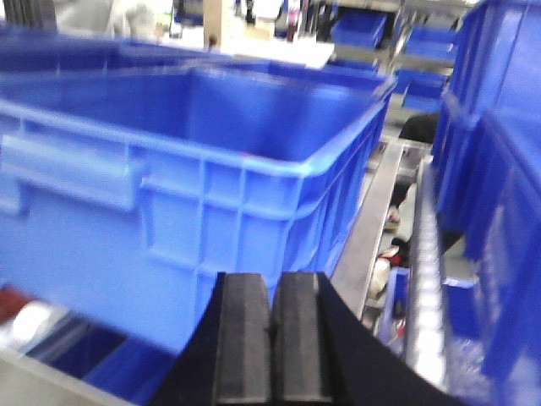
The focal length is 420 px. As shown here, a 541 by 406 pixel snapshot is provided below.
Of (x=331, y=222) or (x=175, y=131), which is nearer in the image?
(x=331, y=222)

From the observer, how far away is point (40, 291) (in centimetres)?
34.0

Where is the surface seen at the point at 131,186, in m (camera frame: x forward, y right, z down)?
(0.251, -0.081, -0.003)

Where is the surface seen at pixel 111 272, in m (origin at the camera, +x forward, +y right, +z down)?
(0.303, -0.112, 0.057)

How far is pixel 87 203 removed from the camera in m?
0.282

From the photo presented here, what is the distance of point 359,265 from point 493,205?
0.152m

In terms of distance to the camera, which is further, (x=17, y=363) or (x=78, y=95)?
(x=78, y=95)

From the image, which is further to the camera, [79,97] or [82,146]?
[79,97]

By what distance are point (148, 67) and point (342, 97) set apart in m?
0.384

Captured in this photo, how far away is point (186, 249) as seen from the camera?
27.0cm

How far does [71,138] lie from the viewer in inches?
10.60

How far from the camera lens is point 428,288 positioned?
50.0 centimetres

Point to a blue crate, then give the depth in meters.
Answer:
[195,204], 0.254 meters

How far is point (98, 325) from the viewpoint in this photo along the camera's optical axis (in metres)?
0.373

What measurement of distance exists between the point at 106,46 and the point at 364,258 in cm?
50.6

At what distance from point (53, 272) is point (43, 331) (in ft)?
0.149

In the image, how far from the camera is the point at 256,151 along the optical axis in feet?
2.302

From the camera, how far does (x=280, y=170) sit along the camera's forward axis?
22.7 cm
